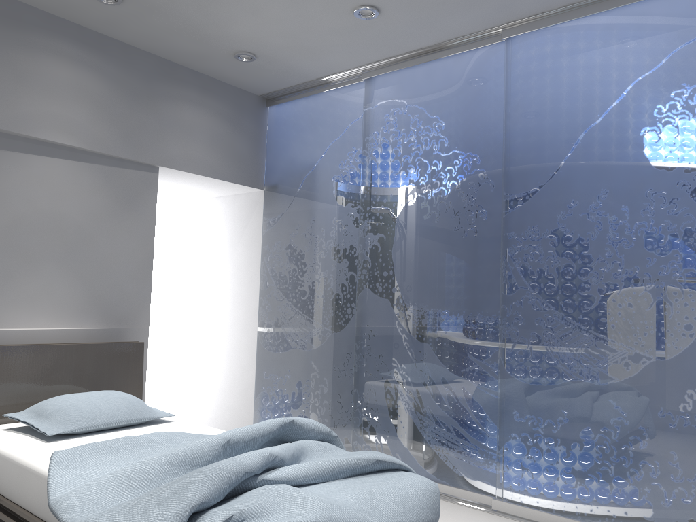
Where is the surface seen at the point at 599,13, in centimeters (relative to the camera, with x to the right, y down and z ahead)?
(131, -129, 315)

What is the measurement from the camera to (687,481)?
8.94 feet

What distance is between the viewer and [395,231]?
3.92 meters

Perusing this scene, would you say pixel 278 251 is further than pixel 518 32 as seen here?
Yes

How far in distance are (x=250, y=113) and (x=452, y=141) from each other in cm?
182

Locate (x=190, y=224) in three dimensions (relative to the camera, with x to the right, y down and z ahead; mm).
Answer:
(-1435, -332, 5497)

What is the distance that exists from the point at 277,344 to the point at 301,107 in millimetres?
1822

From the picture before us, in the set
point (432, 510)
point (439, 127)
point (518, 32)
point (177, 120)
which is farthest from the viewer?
point (177, 120)

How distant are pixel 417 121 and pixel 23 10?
240cm

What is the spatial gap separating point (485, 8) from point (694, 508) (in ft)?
8.80

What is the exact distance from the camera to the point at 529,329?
3259 mm

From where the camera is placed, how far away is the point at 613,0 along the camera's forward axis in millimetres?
3103

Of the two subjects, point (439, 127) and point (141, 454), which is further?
point (439, 127)

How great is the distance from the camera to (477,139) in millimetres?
3586

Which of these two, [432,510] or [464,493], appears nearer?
[432,510]

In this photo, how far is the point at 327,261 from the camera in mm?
4326

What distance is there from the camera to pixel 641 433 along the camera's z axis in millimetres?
2861

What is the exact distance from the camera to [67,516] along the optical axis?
177 cm

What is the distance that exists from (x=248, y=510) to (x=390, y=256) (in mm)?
2392

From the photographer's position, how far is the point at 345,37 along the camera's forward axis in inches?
147

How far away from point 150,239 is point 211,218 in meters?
1.24

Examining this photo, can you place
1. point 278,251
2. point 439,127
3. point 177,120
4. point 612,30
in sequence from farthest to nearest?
1. point 278,251
2. point 177,120
3. point 439,127
4. point 612,30

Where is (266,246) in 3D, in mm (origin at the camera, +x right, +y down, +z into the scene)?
(-648, -116, 4771)
